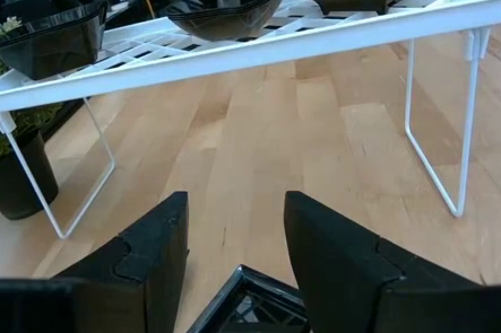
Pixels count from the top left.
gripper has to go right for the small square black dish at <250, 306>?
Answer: yes
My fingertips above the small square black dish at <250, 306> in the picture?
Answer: yes
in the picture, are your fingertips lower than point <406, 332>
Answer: no
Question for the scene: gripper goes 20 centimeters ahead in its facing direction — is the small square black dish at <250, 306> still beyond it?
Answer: no
